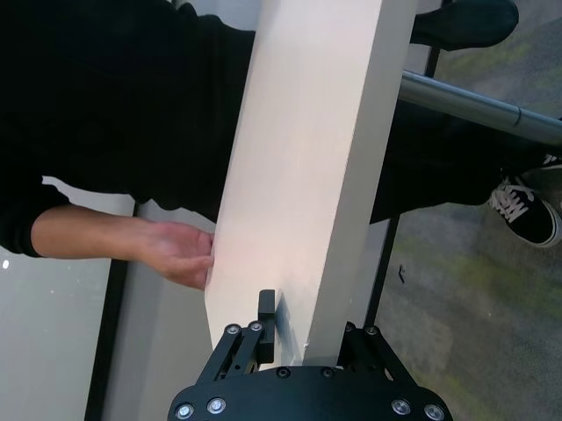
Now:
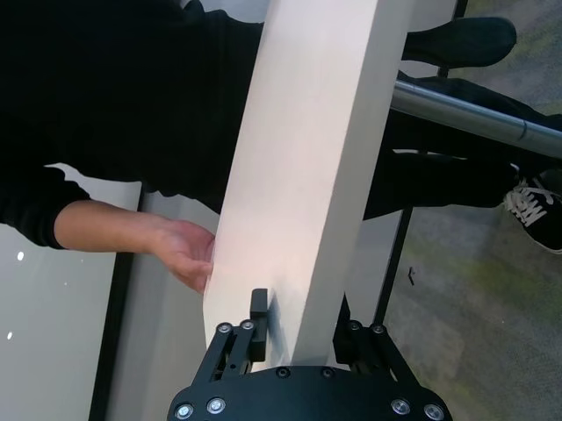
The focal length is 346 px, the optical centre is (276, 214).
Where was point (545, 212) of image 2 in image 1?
[527, 208]
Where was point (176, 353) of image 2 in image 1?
[172, 354]
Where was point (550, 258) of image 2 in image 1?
[531, 251]
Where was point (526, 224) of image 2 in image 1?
[509, 220]
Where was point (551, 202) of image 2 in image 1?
[531, 198]
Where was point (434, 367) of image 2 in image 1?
[425, 361]
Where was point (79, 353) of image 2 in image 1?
[74, 357]
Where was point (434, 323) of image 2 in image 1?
[424, 318]
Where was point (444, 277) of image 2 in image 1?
[433, 274]
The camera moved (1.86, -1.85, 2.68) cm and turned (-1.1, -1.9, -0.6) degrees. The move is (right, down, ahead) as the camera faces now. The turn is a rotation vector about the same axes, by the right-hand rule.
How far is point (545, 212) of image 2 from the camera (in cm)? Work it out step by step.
Match in image 1: (527, 208)
Lens distortion: small
Without the rotation = (527, 208) rotated by (1.1, 1.9, 0.6) degrees = (545, 204)
Shift in y = 204 - 212 = -8 px, too small to triangulate
Depth by eye: about 73.7 cm
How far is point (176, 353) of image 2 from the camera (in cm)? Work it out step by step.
Match in image 1: (172, 354)
Lens distortion: small
Without the rotation = (172, 354) rotated by (1.1, 1.9, 0.6) degrees = (184, 344)
Shift in y = 344 - 353 = -9 px, too small to triangulate
Depth by eye: about 124.9 cm
